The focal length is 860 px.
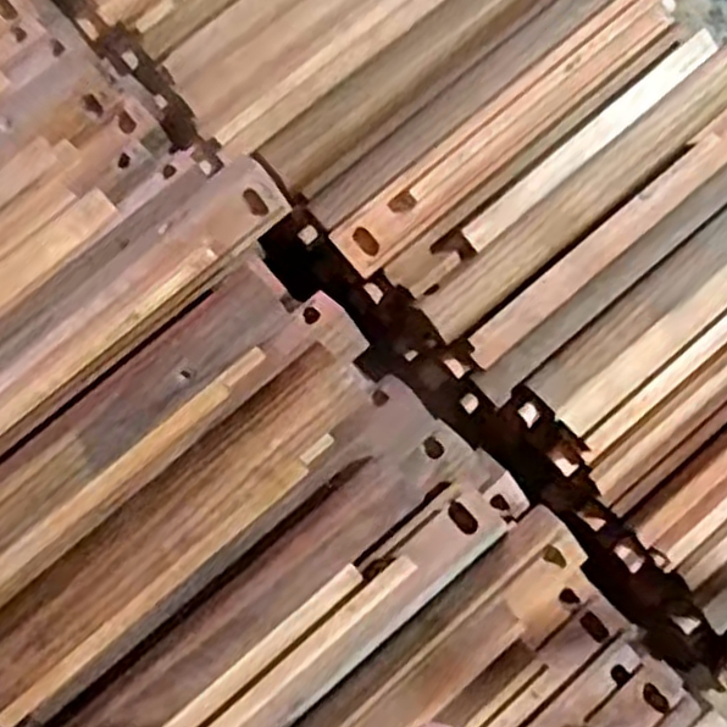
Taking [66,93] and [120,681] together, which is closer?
[120,681]

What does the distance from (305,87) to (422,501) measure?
39.0 cm

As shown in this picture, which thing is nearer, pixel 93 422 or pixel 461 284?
pixel 93 422

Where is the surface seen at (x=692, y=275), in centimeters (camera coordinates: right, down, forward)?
(29.6, -8.0, 76.1)

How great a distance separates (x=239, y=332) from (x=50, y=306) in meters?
0.163

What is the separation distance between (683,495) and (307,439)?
13.32 inches

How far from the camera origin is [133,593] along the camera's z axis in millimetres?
643

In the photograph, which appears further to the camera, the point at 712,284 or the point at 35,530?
the point at 712,284

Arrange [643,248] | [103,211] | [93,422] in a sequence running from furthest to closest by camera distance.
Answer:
1. [643,248]
2. [103,211]
3. [93,422]

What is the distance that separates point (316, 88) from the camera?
0.785m

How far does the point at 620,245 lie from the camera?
2.532ft

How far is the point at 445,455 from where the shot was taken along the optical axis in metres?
0.685

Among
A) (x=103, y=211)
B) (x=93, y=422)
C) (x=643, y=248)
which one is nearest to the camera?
(x=93, y=422)

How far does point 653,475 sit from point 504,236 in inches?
9.98

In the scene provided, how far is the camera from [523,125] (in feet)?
2.462

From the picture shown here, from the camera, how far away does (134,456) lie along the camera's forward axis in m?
0.659

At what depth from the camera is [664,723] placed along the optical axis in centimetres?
70.6

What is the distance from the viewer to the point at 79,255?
702 mm

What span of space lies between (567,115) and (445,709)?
0.513 m

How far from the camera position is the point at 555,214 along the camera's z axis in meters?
0.738

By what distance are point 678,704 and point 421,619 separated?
0.777 ft

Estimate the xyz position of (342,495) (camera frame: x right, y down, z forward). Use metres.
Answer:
(-0.016, 0.098, 0.641)

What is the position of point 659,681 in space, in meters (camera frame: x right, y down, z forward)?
(0.248, 0.266, 0.715)
